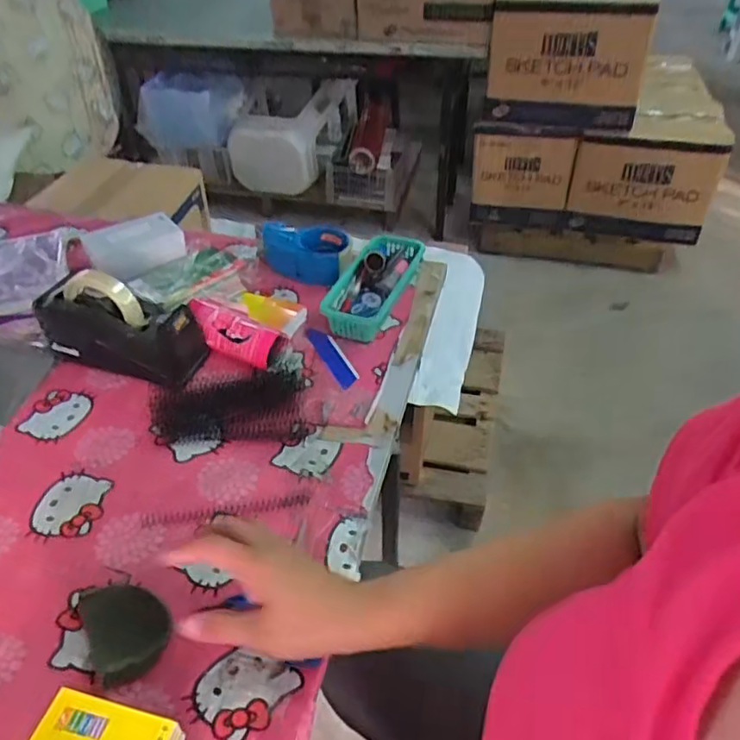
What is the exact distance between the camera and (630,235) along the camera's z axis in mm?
2220

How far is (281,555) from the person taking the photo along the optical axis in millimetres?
458

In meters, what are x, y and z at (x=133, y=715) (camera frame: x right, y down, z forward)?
(-0.146, 0.212, 0.384)

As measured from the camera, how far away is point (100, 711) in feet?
1.261

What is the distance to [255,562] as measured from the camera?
440 mm

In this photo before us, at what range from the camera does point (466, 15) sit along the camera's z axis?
2.028m

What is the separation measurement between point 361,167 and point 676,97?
1112 millimetres

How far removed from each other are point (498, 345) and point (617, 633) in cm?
162.7

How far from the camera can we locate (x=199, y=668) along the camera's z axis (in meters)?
0.533

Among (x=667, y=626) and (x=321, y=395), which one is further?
(x=321, y=395)

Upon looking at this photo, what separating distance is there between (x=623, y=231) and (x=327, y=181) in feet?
3.520

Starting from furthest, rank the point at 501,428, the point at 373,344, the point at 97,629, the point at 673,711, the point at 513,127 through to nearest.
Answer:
1. the point at 513,127
2. the point at 501,428
3. the point at 373,344
4. the point at 97,629
5. the point at 673,711

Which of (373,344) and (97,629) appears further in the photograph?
(373,344)

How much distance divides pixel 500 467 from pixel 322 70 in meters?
1.554

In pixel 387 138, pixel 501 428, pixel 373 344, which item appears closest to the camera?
pixel 373 344

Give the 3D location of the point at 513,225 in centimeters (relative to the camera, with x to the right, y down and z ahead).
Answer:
(45.1, -45.4, 195.9)

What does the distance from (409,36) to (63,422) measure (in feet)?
5.970

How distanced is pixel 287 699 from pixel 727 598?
40.4 cm

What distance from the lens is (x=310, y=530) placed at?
635 millimetres

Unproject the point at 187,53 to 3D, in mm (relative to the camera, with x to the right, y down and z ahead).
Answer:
(-668, -1161, 2284)

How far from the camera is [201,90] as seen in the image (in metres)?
2.175

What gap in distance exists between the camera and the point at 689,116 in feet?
7.030

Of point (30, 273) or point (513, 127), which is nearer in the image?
point (30, 273)
